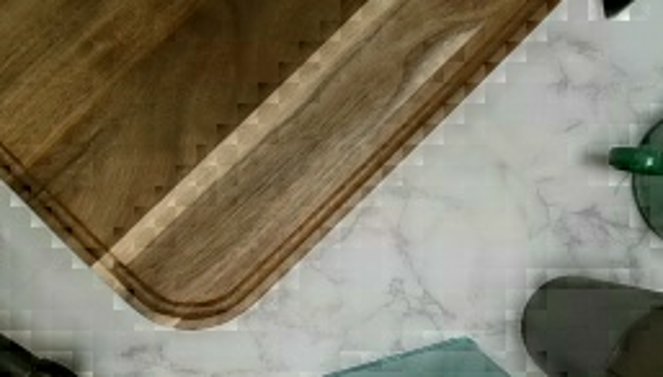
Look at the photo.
**Depth estimate for the cutting board @ (223, 78), please. In cm, please.**
51.3cm

**How much is the distance from point (194, 99) to the cutting board @ (223, 78)? In cm, please.**
2.3cm

**Would you say point (267, 344) sits under 100cm away from the camera?**
yes

